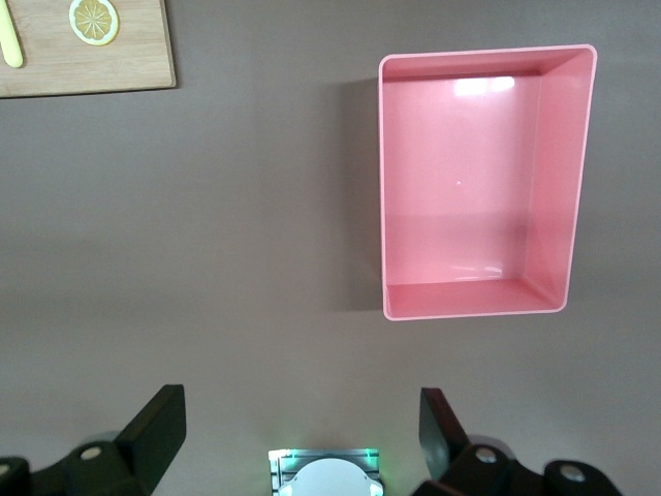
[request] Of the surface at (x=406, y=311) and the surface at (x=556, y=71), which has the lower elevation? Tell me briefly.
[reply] Of the surface at (x=406, y=311) and the surface at (x=556, y=71), the surface at (x=556, y=71) is lower.
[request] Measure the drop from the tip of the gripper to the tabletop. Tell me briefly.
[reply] The fingertips are 0.435 m off the tabletop.
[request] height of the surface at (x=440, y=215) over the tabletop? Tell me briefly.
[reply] The surface at (x=440, y=215) is 0.000 m above the tabletop.
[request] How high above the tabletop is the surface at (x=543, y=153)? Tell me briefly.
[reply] Measured up from the tabletop, the surface at (x=543, y=153) is at 0.020 m.
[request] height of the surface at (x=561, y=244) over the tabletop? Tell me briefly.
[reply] Measured up from the tabletop, the surface at (x=561, y=244) is at 0.081 m.
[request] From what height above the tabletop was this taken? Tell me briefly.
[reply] The lens's height over the tabletop is 0.575 m.
